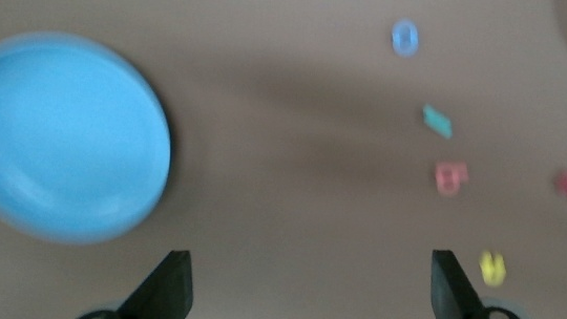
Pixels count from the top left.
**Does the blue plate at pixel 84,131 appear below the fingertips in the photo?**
No.

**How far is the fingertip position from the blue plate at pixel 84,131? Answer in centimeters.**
Distance from the fingertips to the blue plate at pixel 84,131: 34.0 cm.

